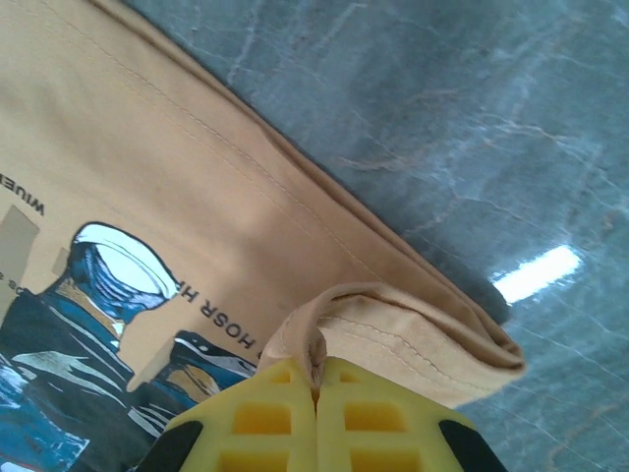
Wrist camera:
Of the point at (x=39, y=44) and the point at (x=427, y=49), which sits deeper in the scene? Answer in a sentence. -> For the point at (x=39, y=44) versus the point at (x=427, y=49), the deeper object is the point at (x=39, y=44).
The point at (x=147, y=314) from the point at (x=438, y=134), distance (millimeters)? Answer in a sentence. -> The segment joining the point at (x=147, y=314) and the point at (x=438, y=134) has a length of 148 millimeters.
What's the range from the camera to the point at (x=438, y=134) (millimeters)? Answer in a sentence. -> Looking through the camera, the point at (x=438, y=134) is about 113 millimeters away.
